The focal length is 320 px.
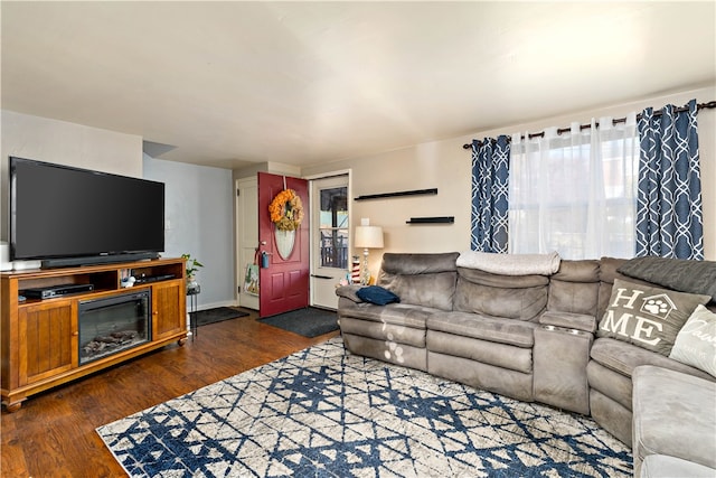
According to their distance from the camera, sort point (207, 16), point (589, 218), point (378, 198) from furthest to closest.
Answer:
1. point (378, 198)
2. point (589, 218)
3. point (207, 16)

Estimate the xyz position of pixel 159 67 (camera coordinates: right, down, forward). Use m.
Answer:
(-1.28, -1.11, 2.09)

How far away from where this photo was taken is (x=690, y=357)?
170 centimetres

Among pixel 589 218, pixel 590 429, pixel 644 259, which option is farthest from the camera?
pixel 589 218

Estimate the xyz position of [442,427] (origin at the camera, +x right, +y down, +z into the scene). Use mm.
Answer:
(512, 1139, 1955)

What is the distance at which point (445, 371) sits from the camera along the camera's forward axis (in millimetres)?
2607

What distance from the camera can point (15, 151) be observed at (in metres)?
2.80

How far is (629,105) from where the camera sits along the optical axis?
2734 millimetres

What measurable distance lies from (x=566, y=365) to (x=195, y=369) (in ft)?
9.54

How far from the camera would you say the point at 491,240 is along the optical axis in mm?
3395

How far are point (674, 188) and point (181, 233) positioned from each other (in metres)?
5.57

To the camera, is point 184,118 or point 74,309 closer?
point 74,309

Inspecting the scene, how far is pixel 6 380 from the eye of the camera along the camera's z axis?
221 cm

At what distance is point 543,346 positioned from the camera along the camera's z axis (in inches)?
87.7

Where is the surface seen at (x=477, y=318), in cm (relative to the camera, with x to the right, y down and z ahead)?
(98, 65, 265)

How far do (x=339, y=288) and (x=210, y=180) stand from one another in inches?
125

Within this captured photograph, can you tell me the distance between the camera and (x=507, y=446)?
178cm

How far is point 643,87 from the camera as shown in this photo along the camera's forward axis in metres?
2.45

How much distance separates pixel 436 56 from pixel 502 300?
200 centimetres

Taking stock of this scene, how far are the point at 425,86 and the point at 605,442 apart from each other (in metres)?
2.52

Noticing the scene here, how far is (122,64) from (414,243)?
10.5ft

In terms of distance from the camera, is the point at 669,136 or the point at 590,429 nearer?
the point at 590,429

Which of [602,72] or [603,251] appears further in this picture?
[603,251]
